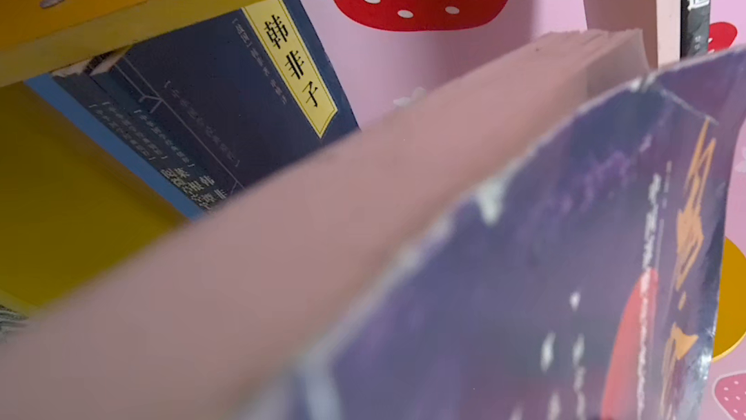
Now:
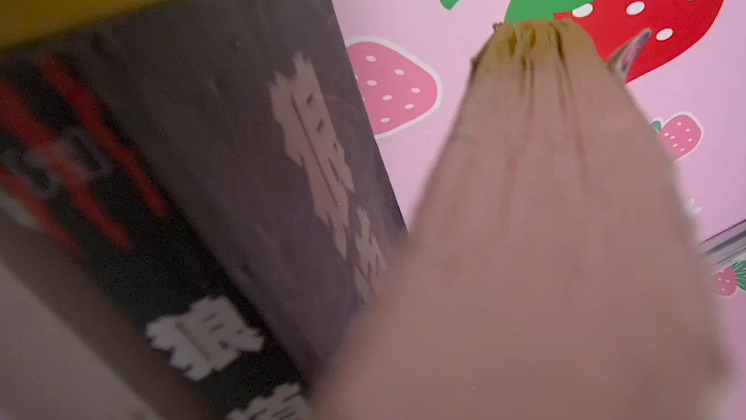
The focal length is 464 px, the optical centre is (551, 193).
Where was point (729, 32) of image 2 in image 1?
out of view
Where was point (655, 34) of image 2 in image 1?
out of view
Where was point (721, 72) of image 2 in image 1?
out of view
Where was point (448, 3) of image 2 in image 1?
out of view
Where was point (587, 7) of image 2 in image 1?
out of view
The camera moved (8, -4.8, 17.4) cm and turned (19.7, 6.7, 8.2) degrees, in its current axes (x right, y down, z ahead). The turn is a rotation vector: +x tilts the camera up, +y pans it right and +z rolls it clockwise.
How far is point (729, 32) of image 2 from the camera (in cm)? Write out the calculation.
Same point in image 1: out of view, so can't triangulate
Depth by eye: about 40.2 cm
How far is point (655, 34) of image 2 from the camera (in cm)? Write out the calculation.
Same point in image 1: out of view, so can't triangulate
Depth by eye: about 36.6 cm
